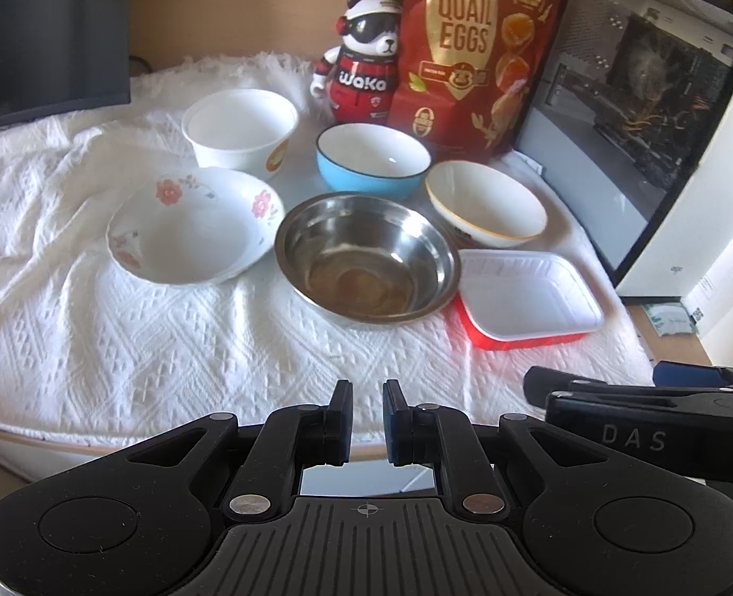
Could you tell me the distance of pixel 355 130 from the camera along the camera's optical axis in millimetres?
487

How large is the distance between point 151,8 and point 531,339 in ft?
2.314

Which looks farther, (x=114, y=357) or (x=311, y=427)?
(x=114, y=357)

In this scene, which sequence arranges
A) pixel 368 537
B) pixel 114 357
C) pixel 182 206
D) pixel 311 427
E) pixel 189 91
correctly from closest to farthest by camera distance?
pixel 368 537 < pixel 311 427 < pixel 114 357 < pixel 182 206 < pixel 189 91

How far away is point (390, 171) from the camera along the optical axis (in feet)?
1.638

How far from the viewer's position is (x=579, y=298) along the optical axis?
0.410 m

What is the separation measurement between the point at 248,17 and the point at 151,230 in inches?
14.93

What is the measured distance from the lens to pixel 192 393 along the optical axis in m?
0.290

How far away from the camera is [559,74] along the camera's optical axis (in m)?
0.528

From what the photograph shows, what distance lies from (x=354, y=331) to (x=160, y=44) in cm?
55.9

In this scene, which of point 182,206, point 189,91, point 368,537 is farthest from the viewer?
point 189,91

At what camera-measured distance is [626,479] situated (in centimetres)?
5.9

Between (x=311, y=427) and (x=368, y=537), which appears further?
(x=311, y=427)

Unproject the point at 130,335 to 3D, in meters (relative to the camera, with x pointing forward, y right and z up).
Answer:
(0.310, -0.211, -0.034)

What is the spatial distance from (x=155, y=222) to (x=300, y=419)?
1.260 ft

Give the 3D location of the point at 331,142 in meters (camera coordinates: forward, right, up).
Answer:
(0.467, -0.044, 0.193)

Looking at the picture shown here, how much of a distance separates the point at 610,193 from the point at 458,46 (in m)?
0.275

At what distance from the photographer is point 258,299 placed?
1.183ft

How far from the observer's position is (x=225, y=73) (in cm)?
51.1

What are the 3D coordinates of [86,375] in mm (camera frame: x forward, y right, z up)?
(273, -239, -67)

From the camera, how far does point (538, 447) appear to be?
75 millimetres

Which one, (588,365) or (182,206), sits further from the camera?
(182,206)

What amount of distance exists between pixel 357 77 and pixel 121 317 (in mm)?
416
